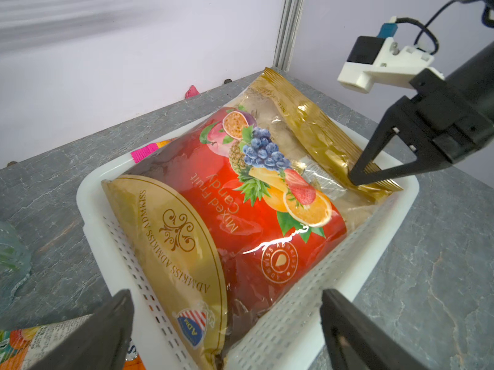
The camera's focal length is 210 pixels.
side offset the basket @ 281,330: Right: 5.0 cm.
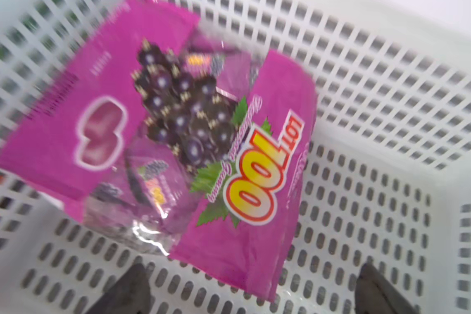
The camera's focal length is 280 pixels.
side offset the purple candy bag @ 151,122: Left: 5.7 cm.
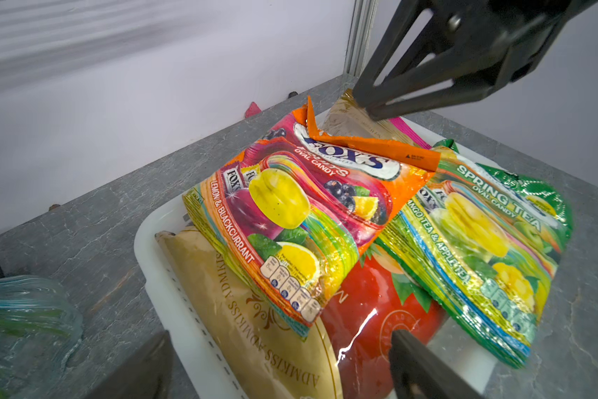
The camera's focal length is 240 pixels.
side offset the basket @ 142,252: Left: 11.7 cm.
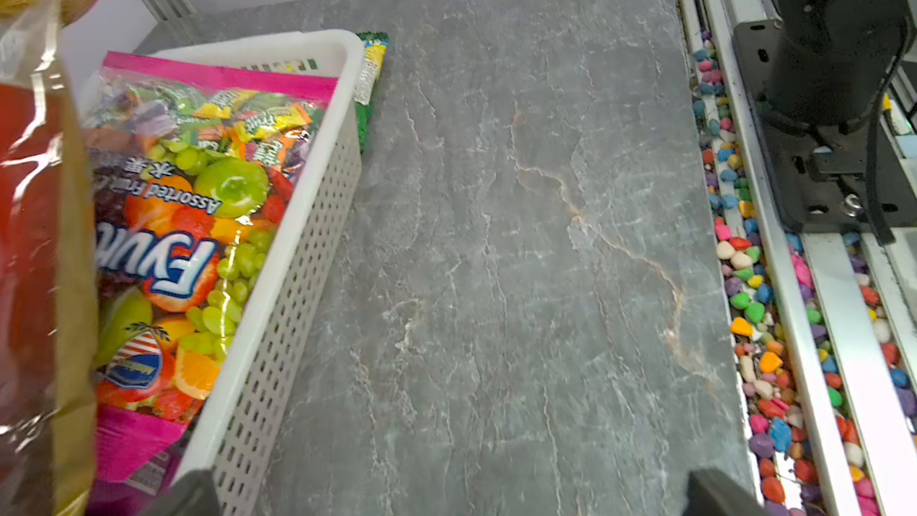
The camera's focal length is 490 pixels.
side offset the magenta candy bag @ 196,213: Left: 15.1 cm.
